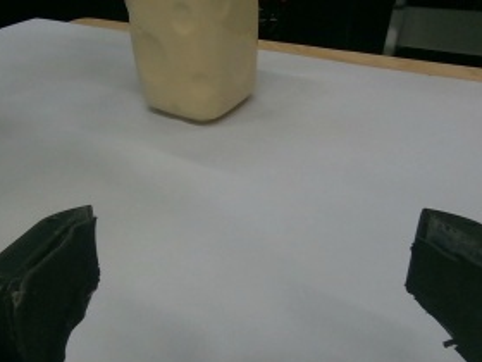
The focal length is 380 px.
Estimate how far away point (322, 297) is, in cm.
17.5
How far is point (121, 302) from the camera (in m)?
0.179
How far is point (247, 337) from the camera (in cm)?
16.2
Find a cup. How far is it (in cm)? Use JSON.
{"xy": [198, 56], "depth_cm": 26.6}
